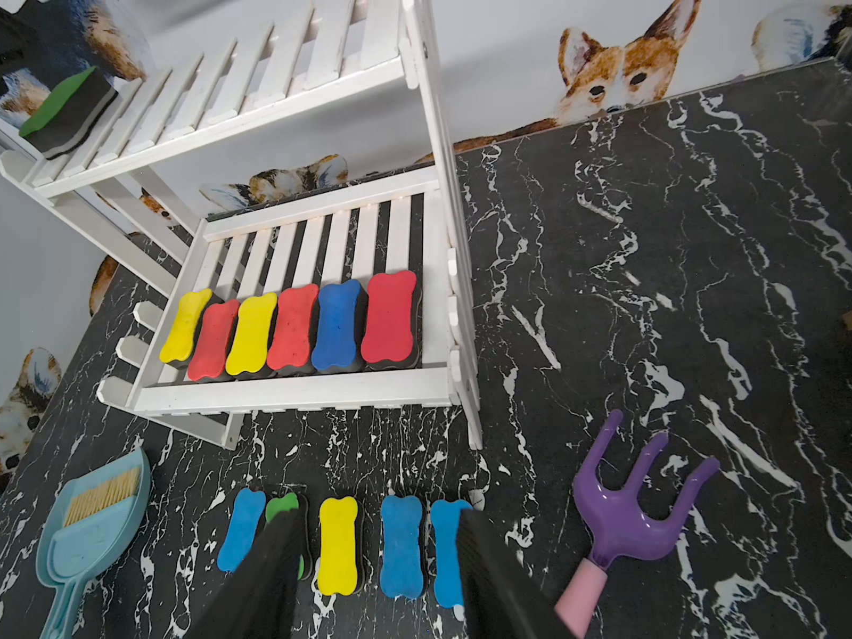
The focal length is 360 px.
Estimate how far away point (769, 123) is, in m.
0.39
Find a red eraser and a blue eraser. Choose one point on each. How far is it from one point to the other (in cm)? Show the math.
Red eraser: pixel (219, 316), depth ≈ 31.8 cm
Blue eraser: pixel (400, 509), depth ≈ 32.0 cm
Difference across the image ≈ 22.8 cm
Depth difference = 32.0 − 31.8 = 0.2 cm
Total distance = √(difference across the image² + depth difference²) = √(22.8² + 0.2²) = 22.8 cm
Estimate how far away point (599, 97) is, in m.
0.49
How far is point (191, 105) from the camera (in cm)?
22.4
